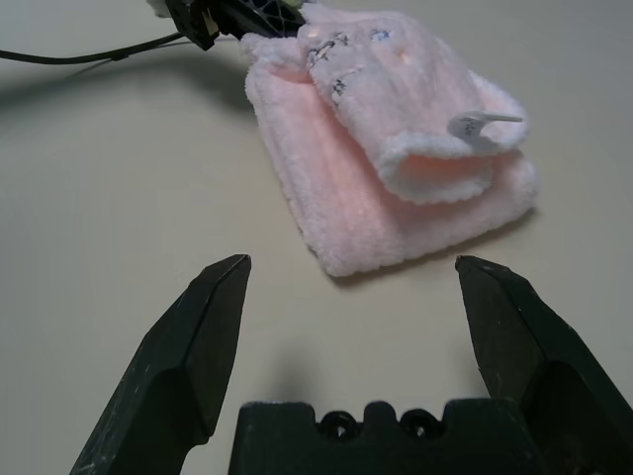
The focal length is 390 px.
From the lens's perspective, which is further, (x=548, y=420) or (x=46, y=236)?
(x=46, y=236)

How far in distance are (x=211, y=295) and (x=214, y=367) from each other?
0.02 meters

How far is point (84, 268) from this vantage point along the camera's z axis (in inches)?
6.96

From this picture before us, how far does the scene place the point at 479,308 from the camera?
0.345 feet

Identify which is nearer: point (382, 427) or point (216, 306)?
point (382, 427)

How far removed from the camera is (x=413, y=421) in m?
0.06

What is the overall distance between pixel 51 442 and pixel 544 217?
0.823 feet

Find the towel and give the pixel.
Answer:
[395,188]

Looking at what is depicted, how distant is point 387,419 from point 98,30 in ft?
1.45

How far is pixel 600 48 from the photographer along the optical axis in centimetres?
40.9

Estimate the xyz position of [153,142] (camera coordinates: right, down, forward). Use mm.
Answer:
(-102, -63, 248)

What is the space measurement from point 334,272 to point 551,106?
10.22 inches

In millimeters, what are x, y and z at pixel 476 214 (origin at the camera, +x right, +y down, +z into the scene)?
(85, -13, 200)

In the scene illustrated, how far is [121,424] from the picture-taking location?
0.07 meters

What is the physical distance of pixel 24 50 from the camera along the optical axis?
33.1cm

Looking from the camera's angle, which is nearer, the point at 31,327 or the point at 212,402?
the point at 212,402

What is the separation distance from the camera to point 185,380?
0.08 metres

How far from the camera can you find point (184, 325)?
85 millimetres
